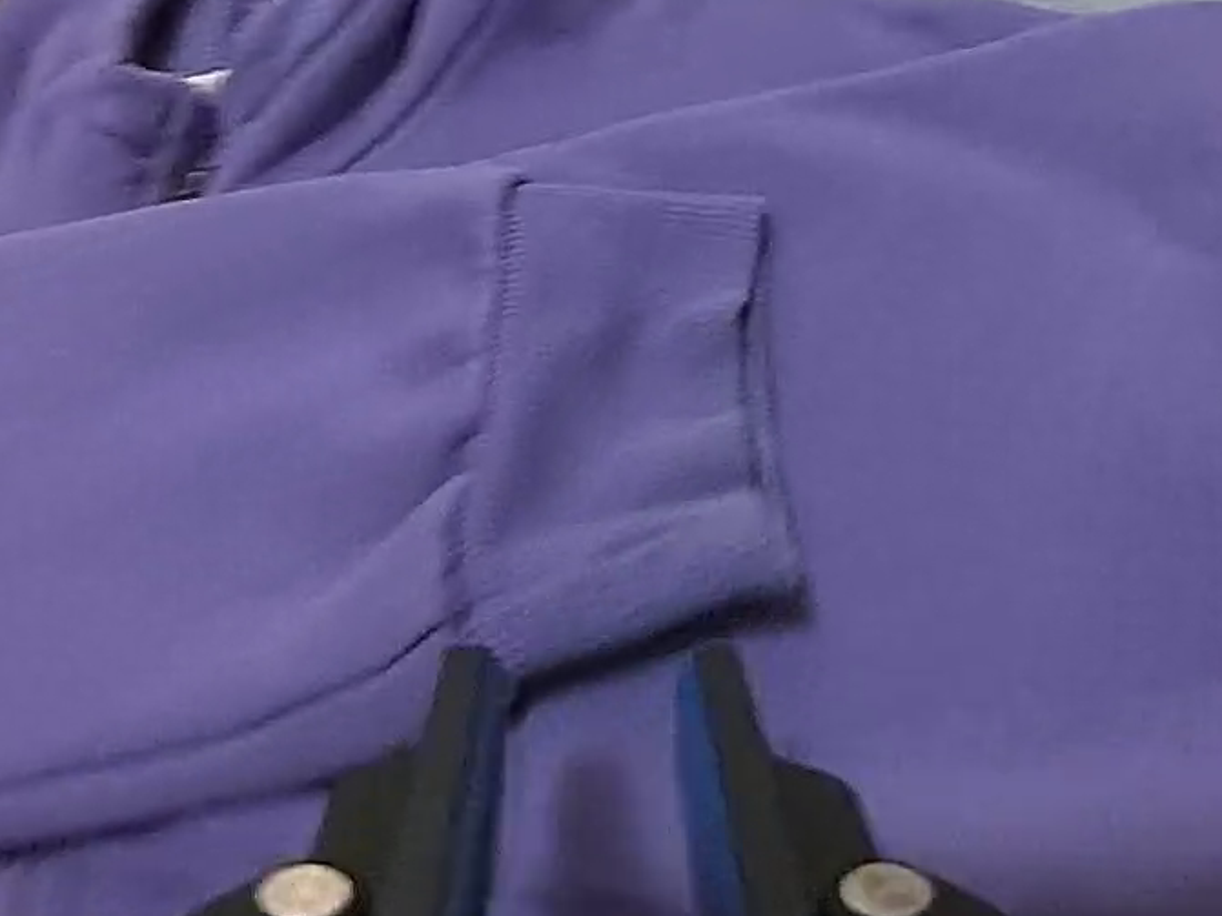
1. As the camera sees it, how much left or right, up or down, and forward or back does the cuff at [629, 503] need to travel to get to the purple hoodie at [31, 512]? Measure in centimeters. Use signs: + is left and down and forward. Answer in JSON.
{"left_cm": 12.0, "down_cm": 0.7, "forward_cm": 3.0}
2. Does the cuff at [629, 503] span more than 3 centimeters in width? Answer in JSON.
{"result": true}
